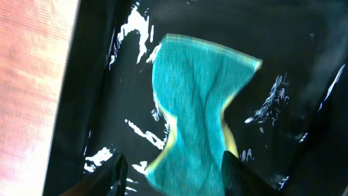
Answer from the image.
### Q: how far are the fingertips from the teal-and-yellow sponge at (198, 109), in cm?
3.4 cm

